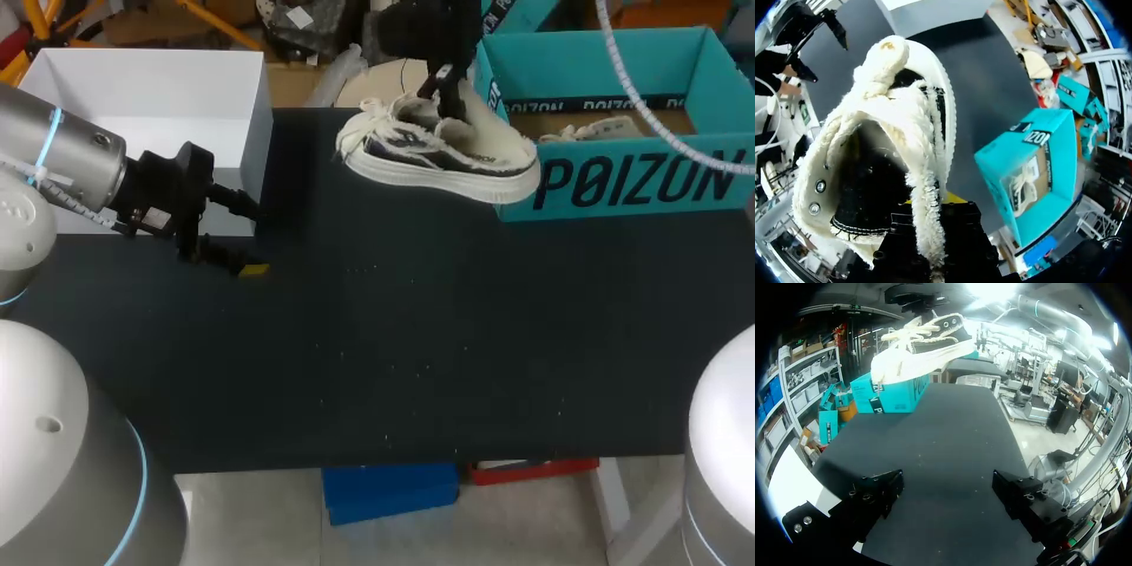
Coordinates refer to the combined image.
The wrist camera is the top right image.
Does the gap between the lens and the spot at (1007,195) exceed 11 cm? yes
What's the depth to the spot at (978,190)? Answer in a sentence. Measured from the camera, the spot at (978,190) is 41.1 cm away.
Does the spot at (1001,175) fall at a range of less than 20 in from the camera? yes
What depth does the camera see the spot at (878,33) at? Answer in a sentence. The spot at (878,33) is at a depth of 27.8 cm.
